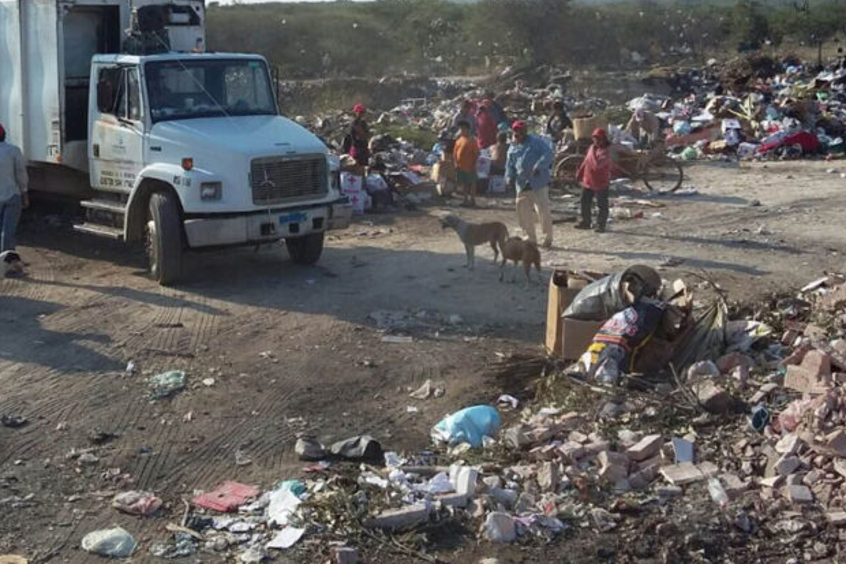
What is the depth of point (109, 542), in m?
5.711
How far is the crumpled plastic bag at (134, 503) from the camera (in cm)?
618.6
